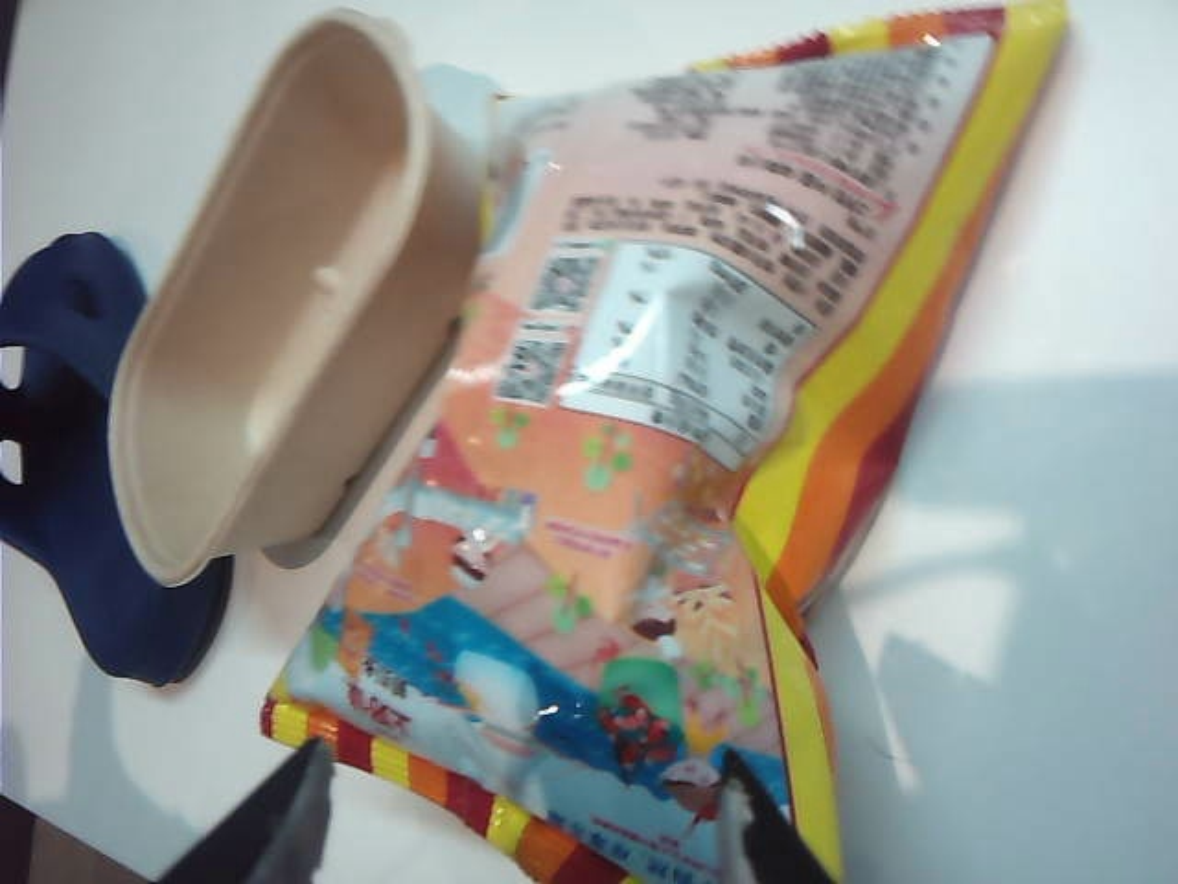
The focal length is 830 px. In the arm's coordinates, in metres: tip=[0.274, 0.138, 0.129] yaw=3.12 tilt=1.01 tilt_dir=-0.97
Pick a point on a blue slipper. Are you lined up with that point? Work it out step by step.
Blue slipper: pixel (70, 304)
Spot straight below the gripper: (748, 731)
Gap right in the picture ≈ -0.365 m
Gap up in the picture ≈ 0.154 m
Picture right, in the arm's axes = (cos(yaw), sin(yaw)) = (cos(3.12), sin(3.12)) = (-1.000, 0.022)
Picture up, in the arm's axes = (-sin(yaw), cos(yaw)) = (-0.022, -1.000)
Move = gap right * picture right + gap up * picture up = -0.365 * (-1.000, 0.022) + 0.154 * (-0.022, -1.000) = (0.362, -0.162) m
Goal = tip + move = (0.274, 0.138) + (0.362, -0.162) = (0.636, -0.024) m
Length of the move = sqrt(0.362^2 + (-0.162)^2) = 0.397 m
Lined up (within 0.02 m)? 0.397 >= 0.02, so no
